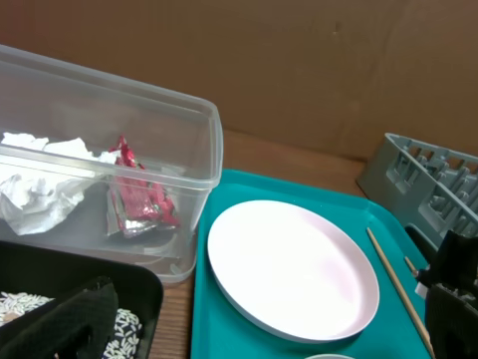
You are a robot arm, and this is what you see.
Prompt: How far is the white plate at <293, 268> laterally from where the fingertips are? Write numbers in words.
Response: Two centimetres right

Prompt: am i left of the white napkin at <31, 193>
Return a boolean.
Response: False

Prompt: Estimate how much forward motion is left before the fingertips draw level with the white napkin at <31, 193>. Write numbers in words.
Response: Fourteen centimetres

